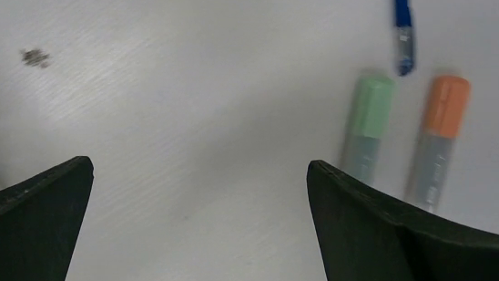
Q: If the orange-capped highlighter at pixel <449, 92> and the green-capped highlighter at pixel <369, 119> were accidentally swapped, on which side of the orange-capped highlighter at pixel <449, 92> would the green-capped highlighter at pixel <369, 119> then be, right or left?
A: right
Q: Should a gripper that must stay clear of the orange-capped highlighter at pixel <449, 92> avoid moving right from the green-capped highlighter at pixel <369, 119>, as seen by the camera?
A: yes
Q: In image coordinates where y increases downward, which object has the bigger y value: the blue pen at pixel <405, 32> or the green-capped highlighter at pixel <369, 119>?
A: the green-capped highlighter
